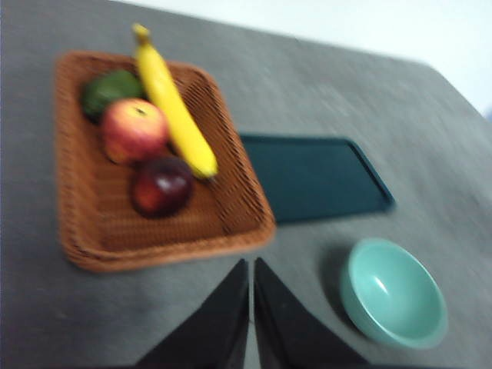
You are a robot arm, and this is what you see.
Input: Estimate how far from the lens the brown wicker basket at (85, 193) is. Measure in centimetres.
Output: The depth is 33.4 cm.
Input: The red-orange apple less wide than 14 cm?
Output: yes
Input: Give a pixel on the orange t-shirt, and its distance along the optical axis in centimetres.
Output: I can't tell, because I don't see any orange t-shirt.
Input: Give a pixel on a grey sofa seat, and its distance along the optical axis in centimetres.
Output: There isn't a grey sofa seat in this view.
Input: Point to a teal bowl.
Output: (393, 292)
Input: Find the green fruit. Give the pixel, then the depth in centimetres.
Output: (110, 91), 39.6 cm
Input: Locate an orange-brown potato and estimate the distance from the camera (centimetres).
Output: The camera can't see the orange-brown potato from here.
